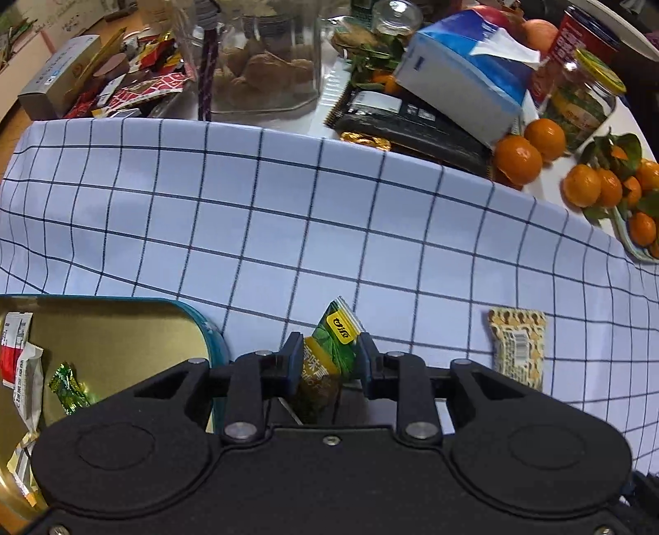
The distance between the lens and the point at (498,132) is 8 in.
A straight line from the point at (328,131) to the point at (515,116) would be 6 in long.
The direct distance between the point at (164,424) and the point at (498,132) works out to 10 in.
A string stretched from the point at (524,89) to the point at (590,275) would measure 7 in.
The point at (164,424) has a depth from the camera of 2 in.
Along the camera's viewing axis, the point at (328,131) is 9 in out.
